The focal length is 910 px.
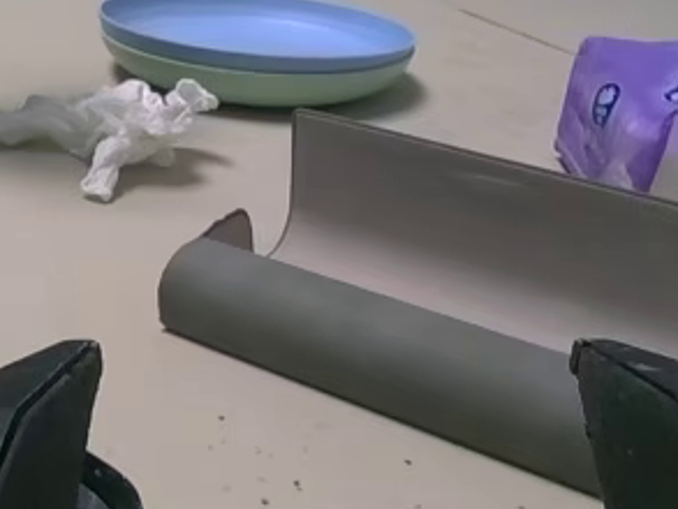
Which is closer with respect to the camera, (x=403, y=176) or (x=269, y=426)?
(x=269, y=426)

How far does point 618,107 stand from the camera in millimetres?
395

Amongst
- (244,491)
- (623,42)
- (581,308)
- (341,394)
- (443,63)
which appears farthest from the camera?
(443,63)

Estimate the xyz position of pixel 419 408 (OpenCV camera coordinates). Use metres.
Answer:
(0.022, 0.043, 0.255)

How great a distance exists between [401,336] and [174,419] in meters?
0.066

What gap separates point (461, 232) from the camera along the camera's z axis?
0.322 m

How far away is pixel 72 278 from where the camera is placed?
11.97 inches

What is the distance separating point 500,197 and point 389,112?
0.730 ft

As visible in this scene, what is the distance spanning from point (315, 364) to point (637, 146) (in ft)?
0.580

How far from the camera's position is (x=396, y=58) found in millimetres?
508

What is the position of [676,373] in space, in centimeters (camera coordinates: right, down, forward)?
(3.9, 1.4, 11.0)

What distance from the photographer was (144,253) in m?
0.327

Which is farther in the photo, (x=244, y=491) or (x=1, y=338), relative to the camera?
(x=1, y=338)

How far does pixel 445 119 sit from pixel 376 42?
88 mm

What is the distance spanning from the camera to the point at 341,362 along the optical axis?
10.34 inches

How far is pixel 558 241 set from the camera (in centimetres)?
30.8

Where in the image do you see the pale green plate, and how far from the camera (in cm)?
(290, 89), 47.9 cm

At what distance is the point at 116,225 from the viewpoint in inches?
13.59
